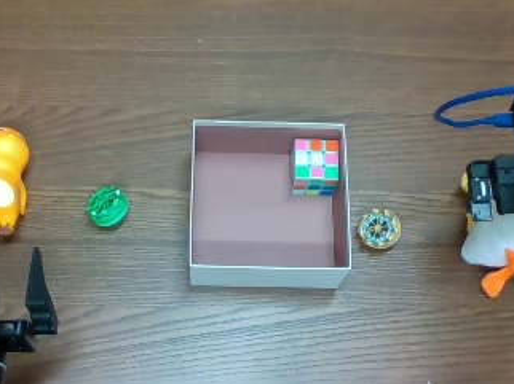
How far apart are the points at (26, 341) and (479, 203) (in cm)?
50.3
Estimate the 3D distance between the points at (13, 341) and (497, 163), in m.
0.538
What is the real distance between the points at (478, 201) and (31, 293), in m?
0.483
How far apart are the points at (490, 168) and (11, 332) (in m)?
0.529
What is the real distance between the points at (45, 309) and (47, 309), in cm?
0.2
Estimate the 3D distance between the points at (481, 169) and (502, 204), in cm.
5.1
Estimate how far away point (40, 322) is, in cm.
72.5
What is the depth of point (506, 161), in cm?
78.8
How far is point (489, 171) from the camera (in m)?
0.807
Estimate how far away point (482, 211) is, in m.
0.802
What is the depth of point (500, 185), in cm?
78.2
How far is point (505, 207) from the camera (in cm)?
77.6
